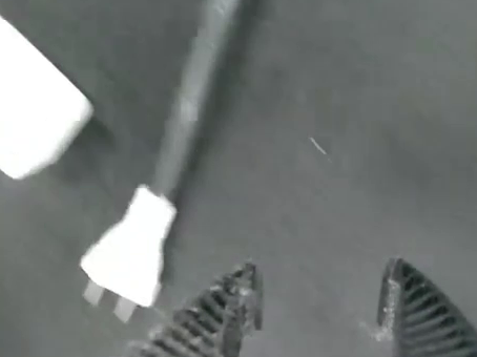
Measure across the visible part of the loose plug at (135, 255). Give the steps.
Physical size ≈ 2.5 cm
Edge pixels: (101, 235), (161, 271)
Apparent size = √((161 - 101)² + (271 - 235)²) = 70 px
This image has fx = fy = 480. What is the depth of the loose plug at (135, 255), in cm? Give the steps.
Distance from the camera = focal length × physical size / apparent size = 480 × 2.5 / 70 = 17.1 cm
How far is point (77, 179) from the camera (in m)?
0.169
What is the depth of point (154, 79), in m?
0.154
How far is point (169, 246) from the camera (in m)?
0.178
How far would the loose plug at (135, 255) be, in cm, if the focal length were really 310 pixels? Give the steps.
Distance from the camera = focal length × physical size / apparent size = 310 × 2.5 / 70 = 11.1 cm
